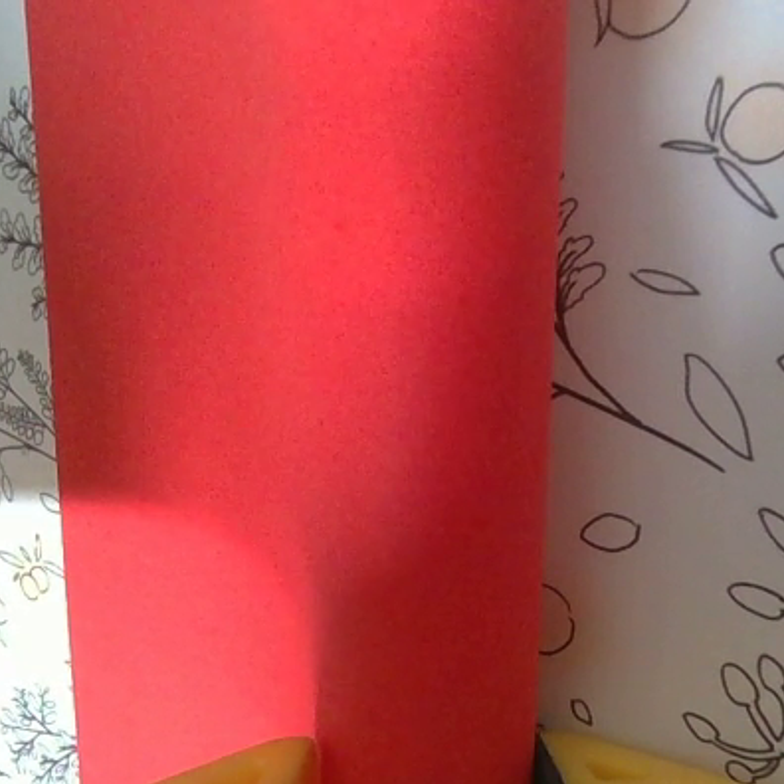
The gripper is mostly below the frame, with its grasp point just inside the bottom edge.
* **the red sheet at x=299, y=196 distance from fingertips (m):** 0.069
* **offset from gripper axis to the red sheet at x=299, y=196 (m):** left: 0.014; up: 0.063
